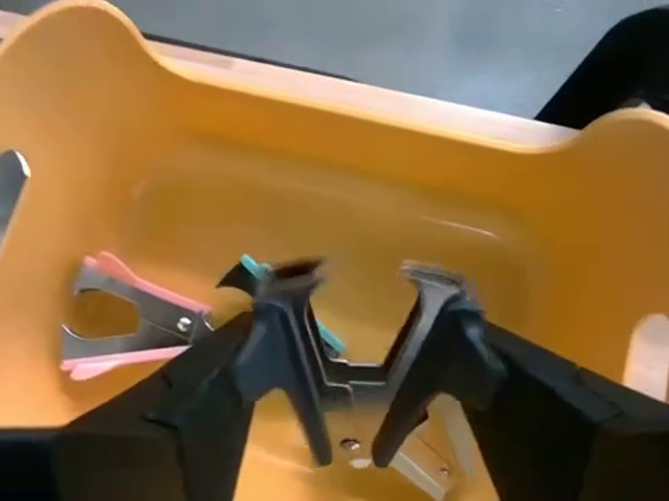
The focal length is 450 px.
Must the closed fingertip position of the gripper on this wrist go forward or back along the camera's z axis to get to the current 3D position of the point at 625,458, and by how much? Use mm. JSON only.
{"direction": "back", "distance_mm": 55}

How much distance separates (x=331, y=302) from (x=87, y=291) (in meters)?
0.098

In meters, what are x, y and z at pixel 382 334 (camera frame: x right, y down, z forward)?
(0.019, 0.034, 0.182)

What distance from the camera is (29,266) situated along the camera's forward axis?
0.152m

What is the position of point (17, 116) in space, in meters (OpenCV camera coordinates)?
(-0.098, -0.041, 0.134)

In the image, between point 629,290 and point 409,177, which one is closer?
point 629,290

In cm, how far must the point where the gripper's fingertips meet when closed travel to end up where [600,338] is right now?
8.0

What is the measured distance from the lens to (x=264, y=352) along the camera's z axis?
0.322 feet

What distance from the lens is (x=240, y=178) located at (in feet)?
0.627

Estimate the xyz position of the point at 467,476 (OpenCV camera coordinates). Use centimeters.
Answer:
(4.8, 8.3, 16.5)

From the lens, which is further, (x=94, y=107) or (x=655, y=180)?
(x=94, y=107)

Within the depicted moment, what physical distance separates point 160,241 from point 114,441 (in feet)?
0.510

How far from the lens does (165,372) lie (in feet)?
0.240

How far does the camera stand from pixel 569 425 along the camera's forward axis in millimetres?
64

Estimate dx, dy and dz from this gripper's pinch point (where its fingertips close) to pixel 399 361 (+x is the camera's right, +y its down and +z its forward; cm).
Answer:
(0.9, 0.8, 0.1)

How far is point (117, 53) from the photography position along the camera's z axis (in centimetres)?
14.5

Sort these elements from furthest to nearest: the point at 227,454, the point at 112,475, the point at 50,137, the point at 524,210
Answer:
the point at 524,210 → the point at 50,137 → the point at 227,454 → the point at 112,475

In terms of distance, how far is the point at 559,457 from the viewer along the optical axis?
66 millimetres

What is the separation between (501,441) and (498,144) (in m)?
0.097

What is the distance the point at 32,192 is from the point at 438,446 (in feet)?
0.553

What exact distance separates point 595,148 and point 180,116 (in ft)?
0.475

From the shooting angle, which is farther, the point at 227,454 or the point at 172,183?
the point at 172,183

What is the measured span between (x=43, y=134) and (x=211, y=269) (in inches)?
3.03

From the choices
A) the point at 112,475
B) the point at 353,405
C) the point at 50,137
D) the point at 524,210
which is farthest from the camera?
the point at 524,210

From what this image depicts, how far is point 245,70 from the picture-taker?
20.6 cm

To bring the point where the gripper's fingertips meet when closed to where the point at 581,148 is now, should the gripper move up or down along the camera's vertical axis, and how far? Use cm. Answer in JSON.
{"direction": "up", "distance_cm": 4.8}

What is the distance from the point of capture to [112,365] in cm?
16.6
